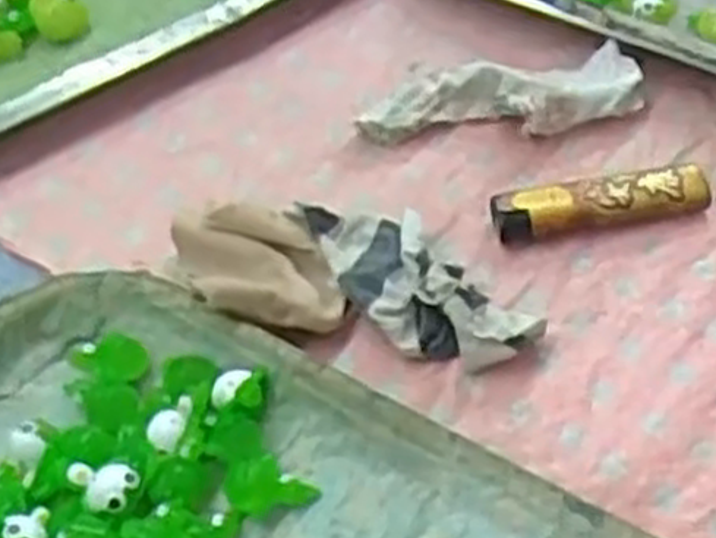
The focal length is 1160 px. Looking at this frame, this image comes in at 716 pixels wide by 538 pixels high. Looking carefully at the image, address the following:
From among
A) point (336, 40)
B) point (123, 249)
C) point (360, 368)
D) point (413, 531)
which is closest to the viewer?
point (413, 531)

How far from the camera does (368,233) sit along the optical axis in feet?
1.348

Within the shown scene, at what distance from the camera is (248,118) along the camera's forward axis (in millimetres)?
470

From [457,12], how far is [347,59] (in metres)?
0.051

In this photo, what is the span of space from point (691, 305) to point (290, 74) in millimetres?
190

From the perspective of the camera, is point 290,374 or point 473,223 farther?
point 473,223

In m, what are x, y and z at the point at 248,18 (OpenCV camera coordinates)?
(-0.044, -0.102, 0.483)

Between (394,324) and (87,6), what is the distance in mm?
219

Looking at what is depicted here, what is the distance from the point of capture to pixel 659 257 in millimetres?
412

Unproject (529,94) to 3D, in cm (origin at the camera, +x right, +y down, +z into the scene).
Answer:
(6.5, -6.7, 44.0)

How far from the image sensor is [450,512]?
1.145ft

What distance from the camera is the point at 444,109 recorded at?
455 mm

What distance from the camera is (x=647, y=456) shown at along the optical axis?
0.363 meters

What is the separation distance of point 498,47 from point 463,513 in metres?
0.216

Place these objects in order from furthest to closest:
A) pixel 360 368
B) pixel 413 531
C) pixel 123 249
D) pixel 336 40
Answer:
pixel 336 40
pixel 123 249
pixel 360 368
pixel 413 531

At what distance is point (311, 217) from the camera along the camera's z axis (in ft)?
1.357

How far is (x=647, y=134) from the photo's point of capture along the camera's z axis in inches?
17.73

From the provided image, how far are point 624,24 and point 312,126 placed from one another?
131 millimetres

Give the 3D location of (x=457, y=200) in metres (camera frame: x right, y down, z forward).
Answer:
(0.038, -0.026, 0.436)

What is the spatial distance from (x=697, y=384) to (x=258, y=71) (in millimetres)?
220

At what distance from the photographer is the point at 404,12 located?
498 millimetres

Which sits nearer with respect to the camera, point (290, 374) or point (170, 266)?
point (290, 374)

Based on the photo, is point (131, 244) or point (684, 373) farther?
point (131, 244)
